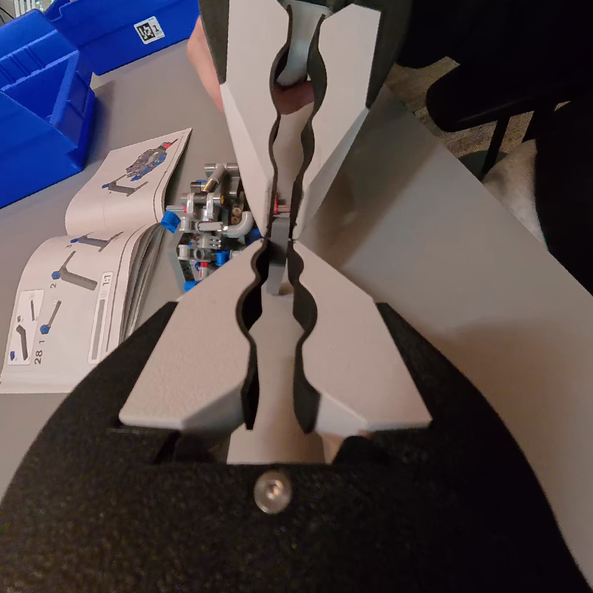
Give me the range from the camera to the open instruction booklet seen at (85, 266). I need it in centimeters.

Approx. 22.2 cm.

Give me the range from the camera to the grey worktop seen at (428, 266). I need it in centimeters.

Approx. 18.4 cm.

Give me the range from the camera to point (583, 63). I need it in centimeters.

Approx. 24.3 cm.

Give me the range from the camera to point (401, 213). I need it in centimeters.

Approx. 20.5 cm.

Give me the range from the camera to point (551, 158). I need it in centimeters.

Approx. 23.3 cm.

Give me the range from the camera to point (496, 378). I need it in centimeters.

Approx. 15.2 cm.

